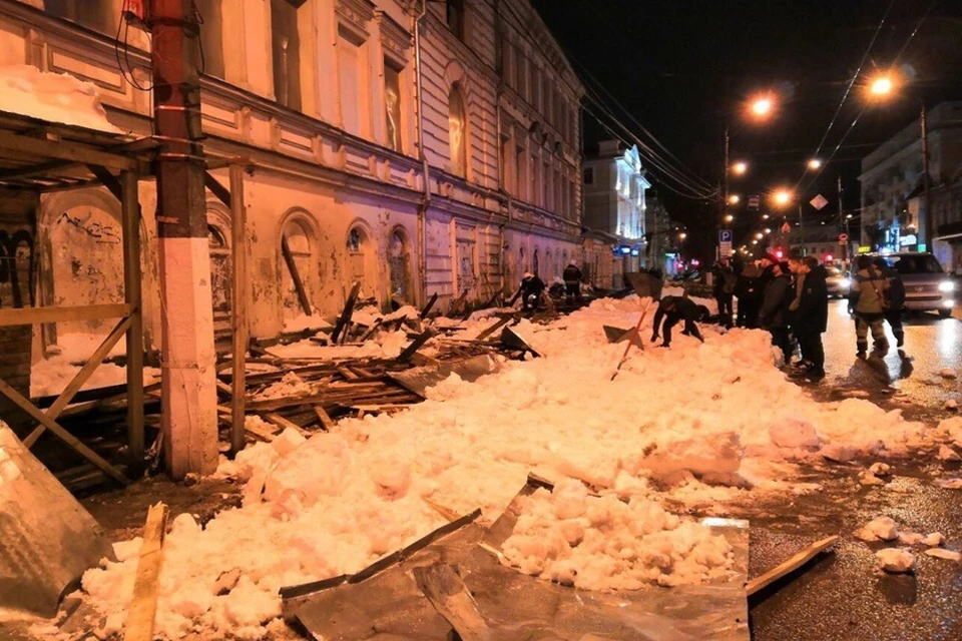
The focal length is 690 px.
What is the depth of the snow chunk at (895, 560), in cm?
395.5
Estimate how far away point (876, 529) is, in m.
4.434
